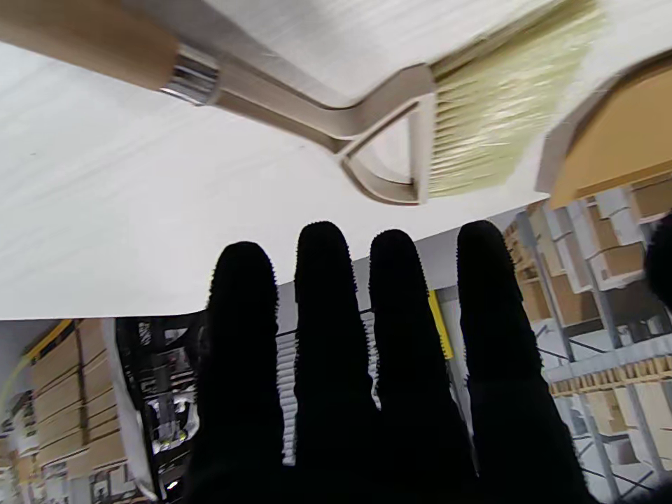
[request] Can the camera see the brush right now? Write 1 for yes and 0 for no.
[reply] 1
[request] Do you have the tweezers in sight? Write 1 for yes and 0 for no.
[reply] 0
